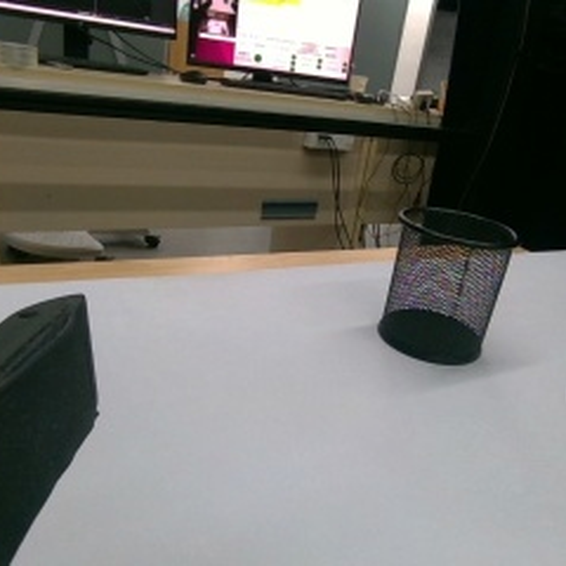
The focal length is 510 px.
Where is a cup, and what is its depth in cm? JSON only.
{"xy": [444, 303], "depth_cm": 36.6}
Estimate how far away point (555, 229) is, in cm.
159.5
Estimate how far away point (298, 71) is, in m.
1.859
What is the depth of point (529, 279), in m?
0.593
